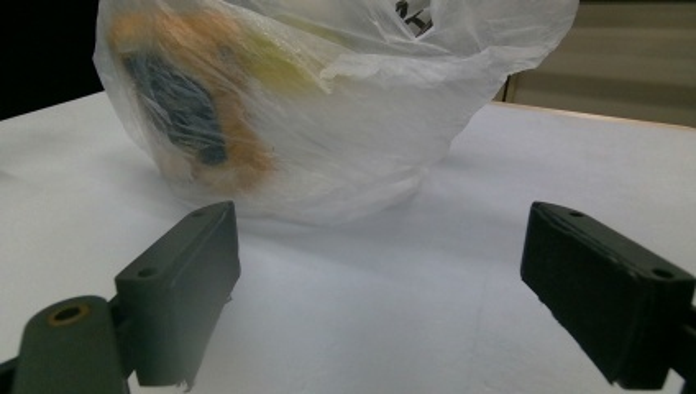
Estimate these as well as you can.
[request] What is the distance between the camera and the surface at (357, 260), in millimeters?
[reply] 233 mm.
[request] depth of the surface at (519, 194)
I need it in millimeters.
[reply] 281 mm.
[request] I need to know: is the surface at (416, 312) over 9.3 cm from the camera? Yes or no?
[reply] Yes.
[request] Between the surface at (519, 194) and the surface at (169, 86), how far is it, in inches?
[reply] 10.8 in.
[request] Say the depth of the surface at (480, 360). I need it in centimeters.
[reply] 17.2 cm.
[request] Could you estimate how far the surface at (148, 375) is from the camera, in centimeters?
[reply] 6.8 cm.
